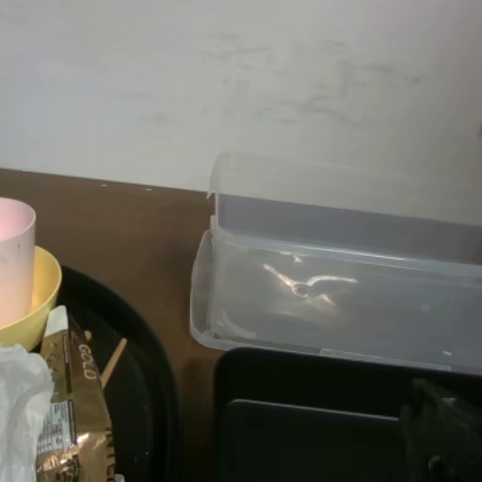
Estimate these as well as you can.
Suppose the image is mirrored so that its top and bottom trade places. Is the white napkin @ [16, 382] then on the left or right side? -> left
For the gold-brown wrapper to switch to the other side of the gripper, must it move left or right in the camera's view? -> right
